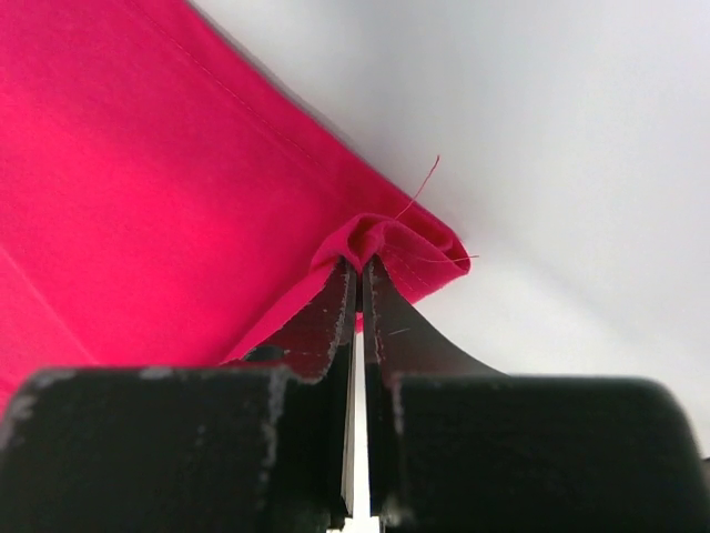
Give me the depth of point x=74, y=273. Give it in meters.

Point x=74, y=273 sits about 0.203 m away.

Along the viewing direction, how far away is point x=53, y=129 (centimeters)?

Looks like 17.7 cm.

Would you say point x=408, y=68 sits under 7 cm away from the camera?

no

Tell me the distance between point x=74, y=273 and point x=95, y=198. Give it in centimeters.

I'd say 4.4 cm.

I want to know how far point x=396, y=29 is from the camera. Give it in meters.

Roughly 0.152 m.

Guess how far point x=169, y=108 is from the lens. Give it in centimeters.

Point x=169, y=108 sits about 17.1 cm away.

